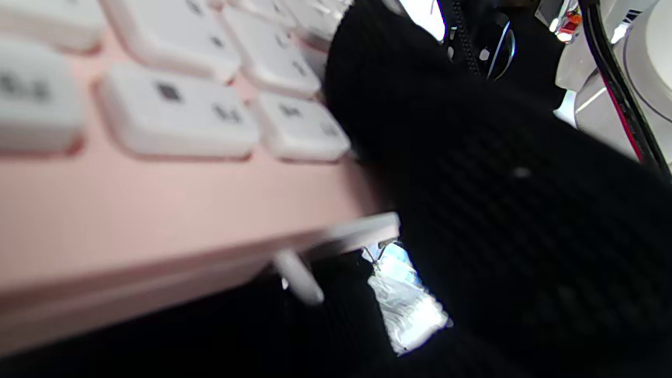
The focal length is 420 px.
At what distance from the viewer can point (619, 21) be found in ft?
0.714

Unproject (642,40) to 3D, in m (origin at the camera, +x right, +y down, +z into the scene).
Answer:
(0.134, -0.066, 0.206)

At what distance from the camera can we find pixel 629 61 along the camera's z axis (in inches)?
8.36

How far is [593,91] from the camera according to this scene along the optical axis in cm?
24.4

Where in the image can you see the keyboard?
[60, 187]

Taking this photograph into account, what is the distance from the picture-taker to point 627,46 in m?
0.213

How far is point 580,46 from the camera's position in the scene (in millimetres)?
235

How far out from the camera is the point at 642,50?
20.6 cm

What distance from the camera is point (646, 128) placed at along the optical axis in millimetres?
206

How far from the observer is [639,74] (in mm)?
209
